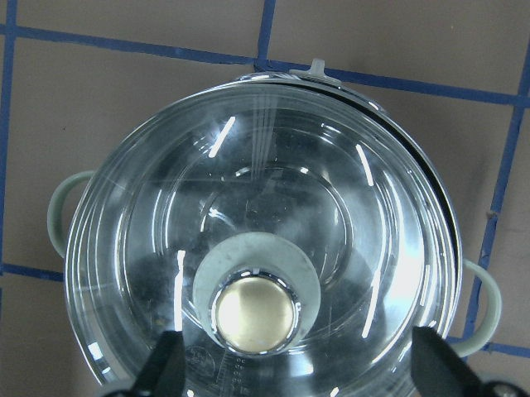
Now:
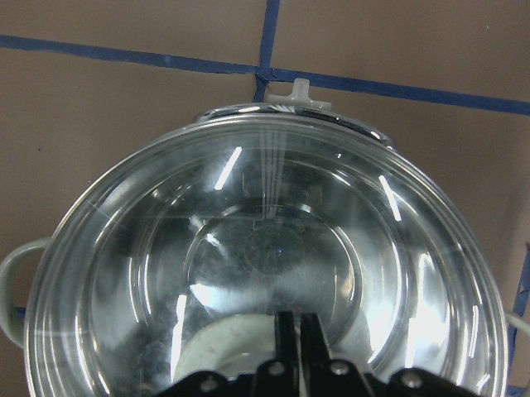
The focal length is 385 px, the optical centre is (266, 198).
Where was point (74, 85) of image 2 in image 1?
[95, 73]
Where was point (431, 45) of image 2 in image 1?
[404, 41]
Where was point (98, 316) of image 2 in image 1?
[123, 257]
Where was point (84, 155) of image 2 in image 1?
[103, 134]
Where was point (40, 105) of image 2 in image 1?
[65, 90]
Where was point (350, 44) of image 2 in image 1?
[335, 39]
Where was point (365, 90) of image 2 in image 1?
[348, 79]
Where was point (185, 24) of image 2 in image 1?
[193, 20]
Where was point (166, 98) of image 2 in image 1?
[176, 84]
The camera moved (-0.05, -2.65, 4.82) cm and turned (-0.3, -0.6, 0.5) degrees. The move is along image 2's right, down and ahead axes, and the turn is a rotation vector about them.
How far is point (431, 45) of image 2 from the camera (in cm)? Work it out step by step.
In image 1: (404, 41)
Lens distortion: small
Corrected for the turn = (404, 41) rotated by (0.3, 0.6, -0.5) degrees = (407, 37)
Parallax in x = 407 − 431 = -24 px
Pixels from centre = 407 − 266 = 141 px
Depth = (focal length × move right − pixels from centre × move ahead) ÷ parallax = (385 × (-0.05) − 141 × 4.82) ÷ (-24) = (-19.25 − 679.62) ÷ (-24) = -698.87 ÷ (-24) = 29.1 cm
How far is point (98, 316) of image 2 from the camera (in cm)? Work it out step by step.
In image 1: (123, 257)
Lens distortion: small
Corrected for the turn = (123, 257) rotated by (0.3, 0.6, -0.5) degrees = (128, 256)
Parallax in y = 256 − 316 = -60 px
Pixels from centre = 256 − 198 = 58 px
Depth = (focal length × move down − pixels from centre × move ahead) ÷ parallax = (385 × (-2.65) − 58 × 4.82) ÷ (-60) = (-1020.25 − 279.56) ÷ (-60) = -1299.81 ÷ (-60) = 21.7 cm
